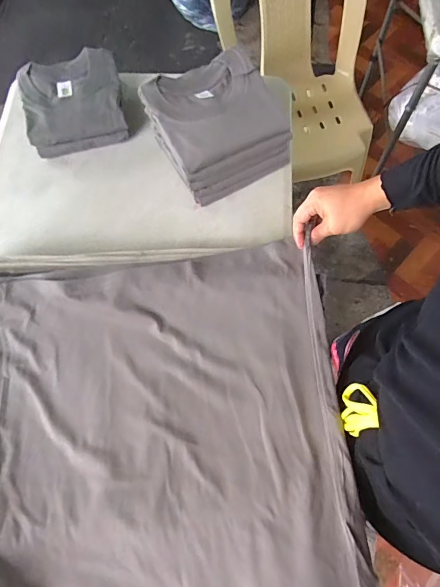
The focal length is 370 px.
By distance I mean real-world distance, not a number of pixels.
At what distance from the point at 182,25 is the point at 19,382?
2140 mm

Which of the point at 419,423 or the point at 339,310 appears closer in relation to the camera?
the point at 419,423

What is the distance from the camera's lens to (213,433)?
53.6 centimetres

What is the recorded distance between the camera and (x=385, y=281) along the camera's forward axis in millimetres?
1435

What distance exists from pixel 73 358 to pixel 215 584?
35.2 centimetres

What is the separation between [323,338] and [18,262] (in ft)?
1.630

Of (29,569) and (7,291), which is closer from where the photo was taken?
(29,569)

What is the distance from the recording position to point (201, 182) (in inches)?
25.03

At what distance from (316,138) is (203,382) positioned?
36.21 inches

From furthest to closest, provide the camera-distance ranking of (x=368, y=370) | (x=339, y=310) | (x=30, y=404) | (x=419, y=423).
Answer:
(x=339, y=310) > (x=30, y=404) > (x=368, y=370) > (x=419, y=423)

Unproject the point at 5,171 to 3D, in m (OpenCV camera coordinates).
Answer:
(-0.427, -0.250, 0.782)

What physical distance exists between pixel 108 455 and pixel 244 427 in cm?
18.9

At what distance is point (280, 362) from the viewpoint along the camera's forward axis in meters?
0.550

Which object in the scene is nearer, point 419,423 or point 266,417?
point 419,423

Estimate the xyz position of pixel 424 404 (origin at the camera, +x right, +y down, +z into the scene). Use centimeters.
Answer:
(16.6, 8.8, 28.6)

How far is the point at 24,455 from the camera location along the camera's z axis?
552 mm

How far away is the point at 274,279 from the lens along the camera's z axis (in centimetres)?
56.5

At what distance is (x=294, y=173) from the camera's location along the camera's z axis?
3.647ft

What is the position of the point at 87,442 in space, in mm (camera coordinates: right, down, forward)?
(-179, 203, 546)

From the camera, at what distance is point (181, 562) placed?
492mm

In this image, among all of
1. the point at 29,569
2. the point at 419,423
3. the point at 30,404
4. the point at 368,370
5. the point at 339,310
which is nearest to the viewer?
the point at 419,423

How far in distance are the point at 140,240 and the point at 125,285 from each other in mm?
157

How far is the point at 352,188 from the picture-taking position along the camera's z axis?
1.588 ft
